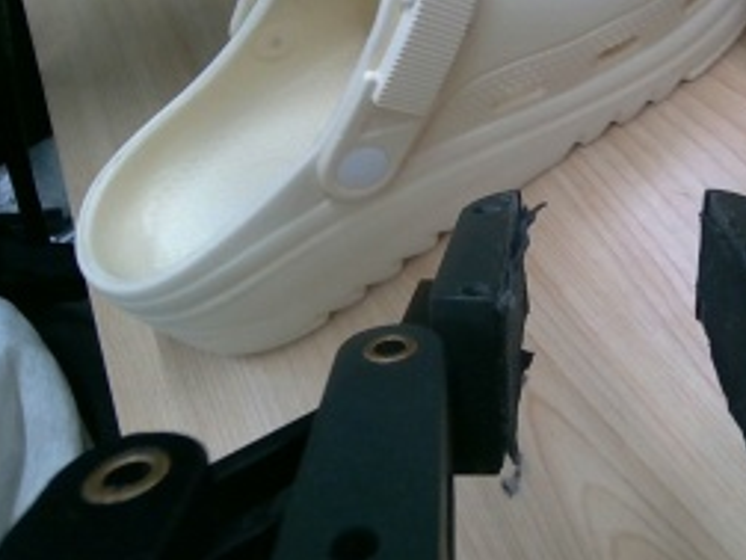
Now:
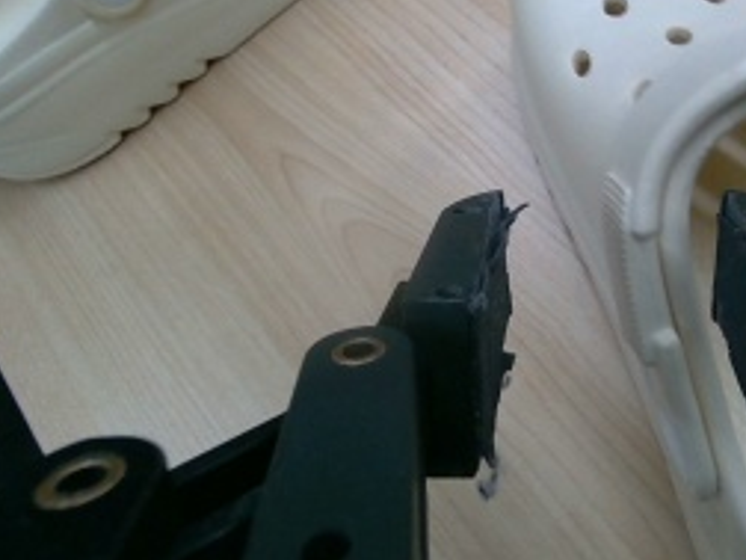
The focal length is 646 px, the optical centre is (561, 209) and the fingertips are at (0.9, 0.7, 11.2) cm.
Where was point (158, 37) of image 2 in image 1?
[395, 214]
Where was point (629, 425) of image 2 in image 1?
out of view
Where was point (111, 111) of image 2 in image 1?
[325, 292]
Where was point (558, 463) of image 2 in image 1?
out of view
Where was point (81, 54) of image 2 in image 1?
[310, 237]
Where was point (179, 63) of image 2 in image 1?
[409, 239]
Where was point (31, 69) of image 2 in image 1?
[254, 256]
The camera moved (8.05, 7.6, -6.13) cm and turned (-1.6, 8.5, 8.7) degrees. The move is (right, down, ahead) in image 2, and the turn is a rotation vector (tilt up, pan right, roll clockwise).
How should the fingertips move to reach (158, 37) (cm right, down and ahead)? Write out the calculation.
In image 1: (395, 214)
Lens distortion: small
Without the rotation = (395, 214) rotated by (1.6, -8.5, -8.7) degrees = (290, 230)
Disparity in y = 230 - 37 = 193 px
Pixels from centre = 230 - 209 = 21 px
Depth = (focal length × move down - pixels from centre × move ahead) / disparity = (646 × 7.6 - 21 × (-6.13)) / 193 = (4909.6 - (-128.73)) / 193 = 5038.33 / 193 = 26.1 cm
Right of the camera = (x - centre x) × depth / focal length = (158 - 561) × 26.1 / 646 = -16.3 cm
Down from the camera = (y - centre y) × depth / focal length = (37 - 209) × 26.1 / 646 = -6.9 cm
From the fingertips = (right, down, depth) - fingertips = (-16.3, -6.9, 26.1) - (0.9, 0.7, 11.2) = (-17.2, -7.6, 14.9) cm
Would closing now pinch that exact spot? no
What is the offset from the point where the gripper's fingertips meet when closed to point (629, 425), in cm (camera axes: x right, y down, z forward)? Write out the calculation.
In image 1: out of view, so can't triangulate
Depth ≈ 19.0 cm
Right of the camera = (x - centre x) × depth / focal length = (629 - 561) × 19.0 / 646 = 2.0 cm
Down from the camera = (y - centre y) × depth / focal length = (425 - 209) × 19.0 / 646 = 6.4 cm
From the fingertips = (right, down, depth) - fingertips = (2.0, 6.4, 19.0) - (0.9, 0.7, 11.2) = (1.1, 5.7, 7.8) cm
Would closing now pinch that exact spot? no
